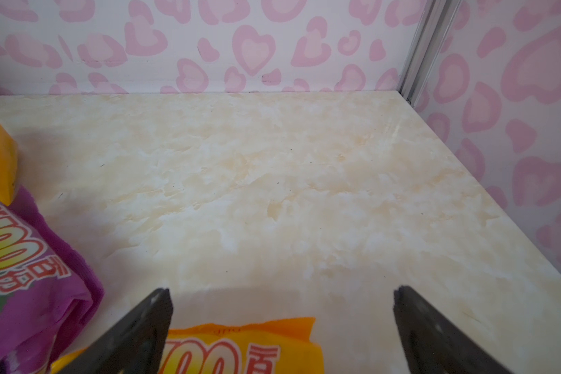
If the large yellow packet seen at (270, 347) is nudged a bit to the left in the camera view, does the horizontal gap between it and the purple packet seen at (29, 292) shrink?
Options: yes | no
Answer: yes
Suppose the purple packet seen at (29, 292) was the goal and the gripper had been traveling to the right as the camera sees it. Has it stopped short or overshot?
Options: stopped short | overshot
Answer: overshot
